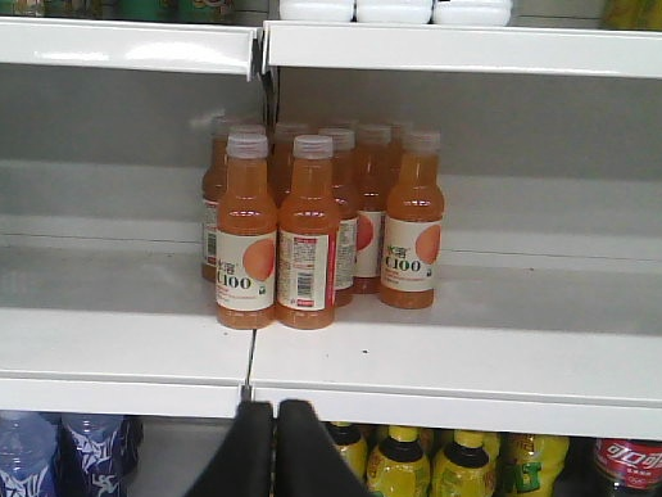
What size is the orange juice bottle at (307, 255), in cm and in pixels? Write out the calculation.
True size ≈ 19.7 cm
Endpoints: (306, 329), (311, 135)
Size in the image = √((311 - 306)² + (329 - 135)²) = 194 px
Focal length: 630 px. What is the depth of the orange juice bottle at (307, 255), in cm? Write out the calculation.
Distance = focal length · true size / size in the image = 630 · 19.7 / 194 = 64.0 cm
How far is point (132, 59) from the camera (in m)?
0.46
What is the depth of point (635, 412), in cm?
55.4
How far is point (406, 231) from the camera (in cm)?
69.6
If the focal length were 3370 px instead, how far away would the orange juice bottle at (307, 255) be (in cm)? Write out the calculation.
Distance = focal length · true size / size in the image = 3370 · 19.7 / 194 = 342.2 cm
